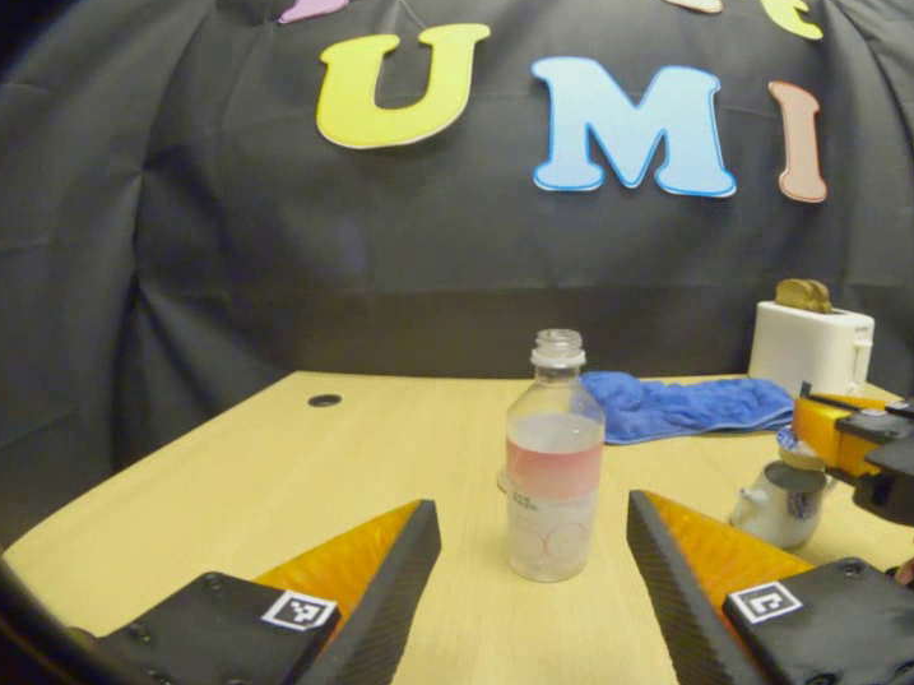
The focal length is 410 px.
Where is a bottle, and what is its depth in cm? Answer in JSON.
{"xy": [553, 472], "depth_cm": 23.5}
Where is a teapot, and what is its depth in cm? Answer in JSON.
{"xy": [780, 503], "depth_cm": 25.6}
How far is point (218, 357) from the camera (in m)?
0.724
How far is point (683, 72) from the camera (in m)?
0.627
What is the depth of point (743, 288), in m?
0.717
